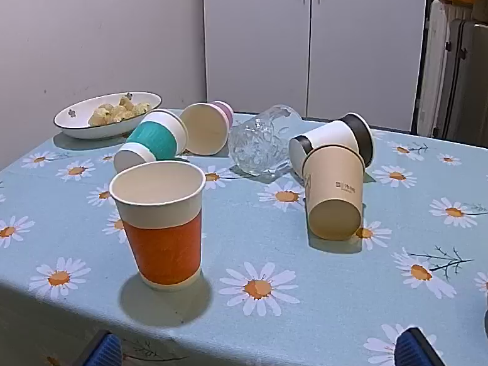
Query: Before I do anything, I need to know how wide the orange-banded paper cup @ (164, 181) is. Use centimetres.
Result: Approx. 6 centimetres.
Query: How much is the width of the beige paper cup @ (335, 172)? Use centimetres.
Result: Approx. 6 centimetres.
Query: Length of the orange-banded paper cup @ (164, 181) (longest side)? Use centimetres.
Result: Approx. 10 centimetres.
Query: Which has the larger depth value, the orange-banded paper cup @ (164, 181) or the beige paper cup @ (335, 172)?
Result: The beige paper cup.
